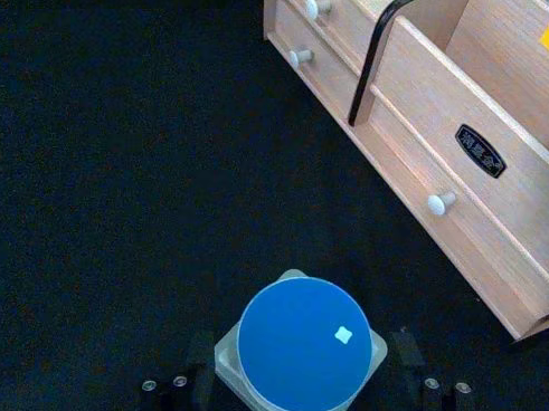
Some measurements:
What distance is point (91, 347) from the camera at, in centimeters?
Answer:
roughly 21.7 cm
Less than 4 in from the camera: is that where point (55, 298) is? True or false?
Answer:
false
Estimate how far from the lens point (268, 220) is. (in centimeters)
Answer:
roughly 25.8 cm
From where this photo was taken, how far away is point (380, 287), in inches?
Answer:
roughly 9.5 in
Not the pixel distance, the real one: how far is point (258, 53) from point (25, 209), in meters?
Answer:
roughly 0.193 m
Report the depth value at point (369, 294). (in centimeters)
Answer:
roughly 23.8 cm
